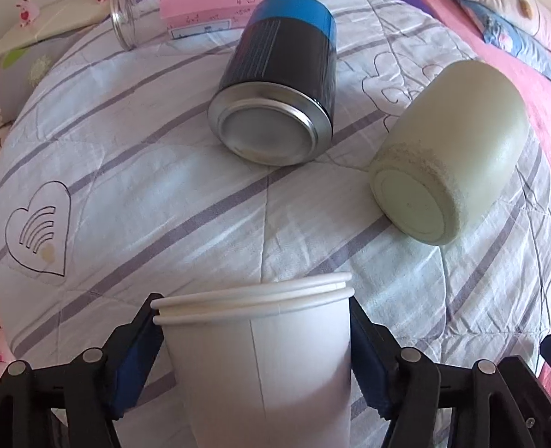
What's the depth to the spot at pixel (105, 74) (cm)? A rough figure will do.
19
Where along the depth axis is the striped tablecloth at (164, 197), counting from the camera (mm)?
148
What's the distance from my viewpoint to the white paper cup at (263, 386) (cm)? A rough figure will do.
7
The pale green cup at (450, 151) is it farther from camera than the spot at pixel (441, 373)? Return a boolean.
True
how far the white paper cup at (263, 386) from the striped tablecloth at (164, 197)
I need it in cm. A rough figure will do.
11
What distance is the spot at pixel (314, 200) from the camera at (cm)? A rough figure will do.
16
